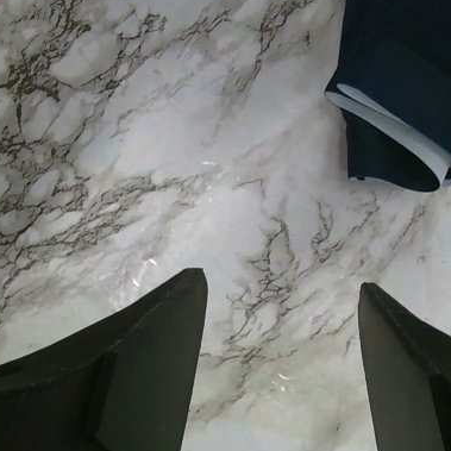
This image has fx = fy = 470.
Dragging the fabric @ [427, 10] to the left in the image: away from the centre or toward the centre?
Answer: toward the centre
Within the frame, could more equal-width items be lined up side by side to the right of the fabric @ [427, 10] than to its left?
Answer: no
